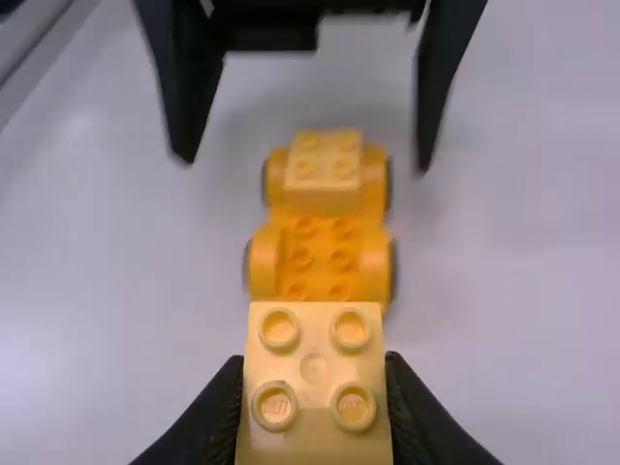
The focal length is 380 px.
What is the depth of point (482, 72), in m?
0.257
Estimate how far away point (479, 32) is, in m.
0.284
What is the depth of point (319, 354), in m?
0.088
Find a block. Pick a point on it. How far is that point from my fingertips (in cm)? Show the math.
Where the fingertips would meet: at (313, 376), depth: about 9.5 cm
Block: at (315, 402), depth: about 8.3 cm
Ahead = object depth - fingertip depth = 8.3 - 9.5 = -1.2 cm
Right of the fingertips: about 0.0 cm
Down from the fingertips: about 0.2 cm
Distance = sqrt(ahead^2 + right^2 + down^2) = sqrt((-1.2)^2 + 0.0^2 + 0.2^2) = 1.2 cm
